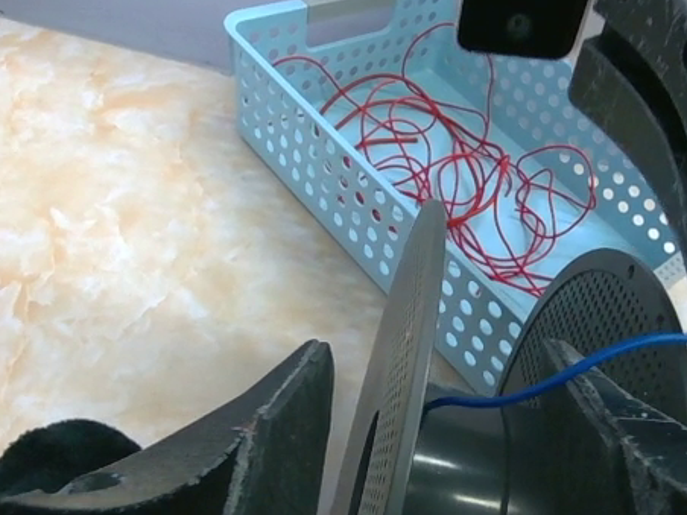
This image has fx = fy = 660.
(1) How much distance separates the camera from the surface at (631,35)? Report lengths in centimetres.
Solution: about 16.3 centimetres
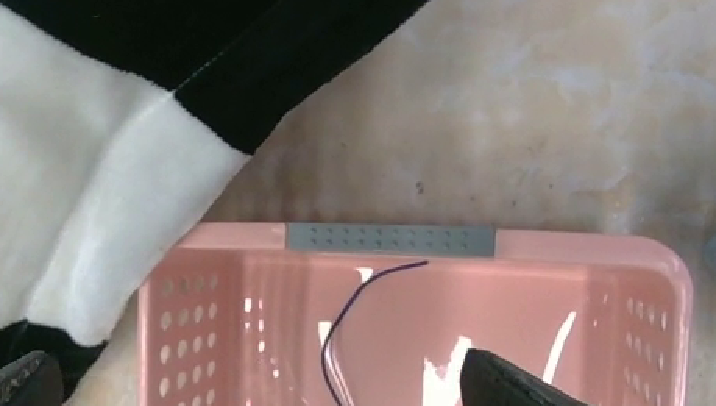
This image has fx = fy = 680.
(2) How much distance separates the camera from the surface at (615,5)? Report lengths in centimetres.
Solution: about 33.1 centimetres
